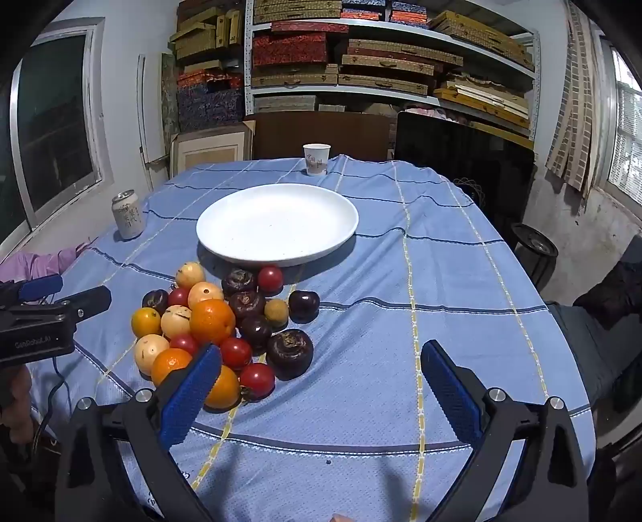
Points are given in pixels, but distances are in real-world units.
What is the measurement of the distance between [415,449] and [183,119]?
2.094 meters

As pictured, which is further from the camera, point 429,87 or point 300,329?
point 429,87

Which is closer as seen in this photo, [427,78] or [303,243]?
[303,243]

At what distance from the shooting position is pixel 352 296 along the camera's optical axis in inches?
11.30

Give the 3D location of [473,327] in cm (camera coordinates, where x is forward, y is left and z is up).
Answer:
(24.8, -17.8, -6.4)

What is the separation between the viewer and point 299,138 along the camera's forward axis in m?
1.343

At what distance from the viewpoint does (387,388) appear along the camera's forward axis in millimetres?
197

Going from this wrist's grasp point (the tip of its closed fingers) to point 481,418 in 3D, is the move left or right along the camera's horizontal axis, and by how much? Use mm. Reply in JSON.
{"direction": "right", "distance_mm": 48}

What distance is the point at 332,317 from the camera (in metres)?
0.264

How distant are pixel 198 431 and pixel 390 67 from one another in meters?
1.630

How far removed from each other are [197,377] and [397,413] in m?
0.167

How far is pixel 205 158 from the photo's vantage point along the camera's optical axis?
138.2 cm

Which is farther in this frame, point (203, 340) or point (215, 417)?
point (203, 340)

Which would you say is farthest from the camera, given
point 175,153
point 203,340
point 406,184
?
point 175,153

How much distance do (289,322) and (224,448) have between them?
146mm

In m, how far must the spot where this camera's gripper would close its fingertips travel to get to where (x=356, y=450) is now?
0.103

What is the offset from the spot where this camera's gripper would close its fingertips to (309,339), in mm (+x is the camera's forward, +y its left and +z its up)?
(96, 13, -25)

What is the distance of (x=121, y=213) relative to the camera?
13.85 inches

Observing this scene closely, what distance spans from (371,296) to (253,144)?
4.828ft

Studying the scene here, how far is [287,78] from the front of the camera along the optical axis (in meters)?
1.128

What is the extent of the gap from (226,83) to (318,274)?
186.7 centimetres

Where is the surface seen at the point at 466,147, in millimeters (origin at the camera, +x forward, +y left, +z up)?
(1151, -853, 749)

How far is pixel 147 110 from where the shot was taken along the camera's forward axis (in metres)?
1.057

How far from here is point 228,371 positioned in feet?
0.583

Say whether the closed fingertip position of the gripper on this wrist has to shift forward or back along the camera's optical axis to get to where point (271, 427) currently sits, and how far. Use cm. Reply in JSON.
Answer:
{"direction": "forward", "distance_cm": 3.7}

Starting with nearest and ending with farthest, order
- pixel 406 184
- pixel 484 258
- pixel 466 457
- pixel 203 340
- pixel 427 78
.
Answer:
1. pixel 466 457
2. pixel 203 340
3. pixel 484 258
4. pixel 406 184
5. pixel 427 78

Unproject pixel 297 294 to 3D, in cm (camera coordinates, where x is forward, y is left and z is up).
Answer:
(25.8, 2.7, -2.2)
